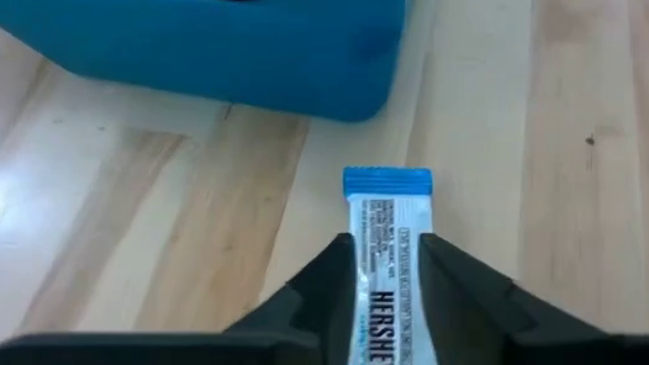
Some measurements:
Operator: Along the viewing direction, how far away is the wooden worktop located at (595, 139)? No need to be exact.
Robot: 6 inches.
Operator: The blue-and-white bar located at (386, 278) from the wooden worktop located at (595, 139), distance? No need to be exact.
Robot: 4 inches.
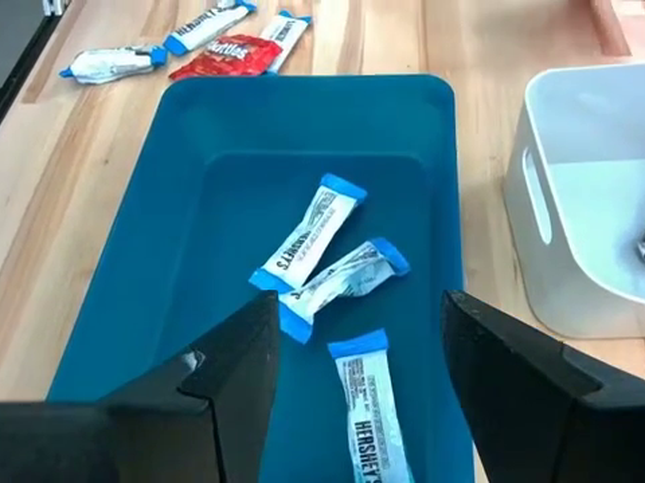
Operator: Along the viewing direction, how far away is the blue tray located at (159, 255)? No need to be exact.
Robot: 11 inches.
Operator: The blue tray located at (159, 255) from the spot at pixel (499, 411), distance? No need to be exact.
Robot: 9 inches.
